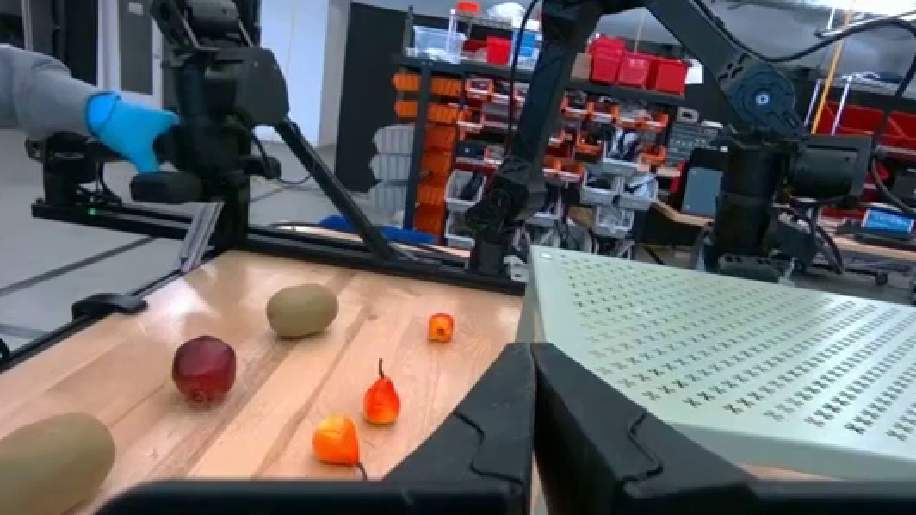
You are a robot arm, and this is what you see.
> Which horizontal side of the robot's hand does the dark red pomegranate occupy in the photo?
left
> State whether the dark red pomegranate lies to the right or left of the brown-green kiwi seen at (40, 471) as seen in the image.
right
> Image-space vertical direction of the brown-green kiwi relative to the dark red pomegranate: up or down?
down
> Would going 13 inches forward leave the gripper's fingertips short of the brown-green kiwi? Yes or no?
no
